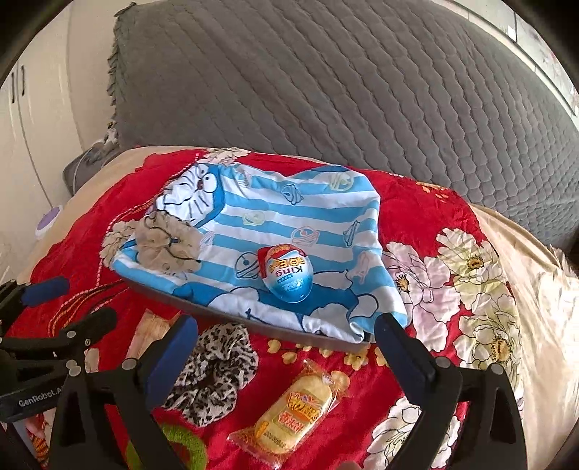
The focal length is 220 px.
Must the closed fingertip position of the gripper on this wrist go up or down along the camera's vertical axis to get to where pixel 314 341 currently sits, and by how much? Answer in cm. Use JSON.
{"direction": "down", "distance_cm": 4.5}

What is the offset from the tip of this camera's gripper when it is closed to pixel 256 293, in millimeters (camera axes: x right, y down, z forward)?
(-35, 8, 110)

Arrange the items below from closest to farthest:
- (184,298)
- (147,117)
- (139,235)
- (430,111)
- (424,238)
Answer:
1. (184,298)
2. (139,235)
3. (424,238)
4. (430,111)
5. (147,117)

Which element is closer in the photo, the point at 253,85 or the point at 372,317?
the point at 372,317

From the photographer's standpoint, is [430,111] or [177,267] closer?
[177,267]

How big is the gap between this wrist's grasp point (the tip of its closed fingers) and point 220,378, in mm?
97

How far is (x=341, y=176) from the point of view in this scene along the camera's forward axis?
0.988 feet

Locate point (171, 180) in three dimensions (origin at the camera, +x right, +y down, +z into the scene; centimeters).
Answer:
(-22.5, -14.0, 37.4)

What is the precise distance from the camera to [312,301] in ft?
0.75

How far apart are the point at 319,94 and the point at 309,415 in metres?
0.57

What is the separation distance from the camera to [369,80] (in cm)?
36.7

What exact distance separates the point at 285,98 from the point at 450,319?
0.54 meters

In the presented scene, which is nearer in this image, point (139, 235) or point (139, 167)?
point (139, 235)

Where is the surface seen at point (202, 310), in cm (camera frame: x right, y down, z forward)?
(-8.2, 5.5, 19.7)

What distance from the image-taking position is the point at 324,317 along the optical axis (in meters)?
0.21

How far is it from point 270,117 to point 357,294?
0.47 metres

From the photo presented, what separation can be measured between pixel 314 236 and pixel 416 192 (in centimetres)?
24.6

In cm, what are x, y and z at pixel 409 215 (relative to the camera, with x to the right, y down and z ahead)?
(20.3, -6.2, 33.0)

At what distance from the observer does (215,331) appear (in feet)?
0.63

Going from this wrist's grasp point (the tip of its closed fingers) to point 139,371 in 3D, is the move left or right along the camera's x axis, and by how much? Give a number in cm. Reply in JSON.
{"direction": "left", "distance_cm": 5.7}

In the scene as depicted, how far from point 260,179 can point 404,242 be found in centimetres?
23.7

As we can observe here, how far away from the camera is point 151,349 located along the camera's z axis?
0.242ft

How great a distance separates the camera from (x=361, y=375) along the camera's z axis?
0.18 metres

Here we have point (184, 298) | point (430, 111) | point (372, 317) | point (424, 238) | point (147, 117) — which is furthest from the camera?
point (147, 117)

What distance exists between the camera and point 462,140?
1.264 ft

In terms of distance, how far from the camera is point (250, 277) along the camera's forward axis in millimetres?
257

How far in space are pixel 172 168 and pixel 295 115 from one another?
1.012 feet
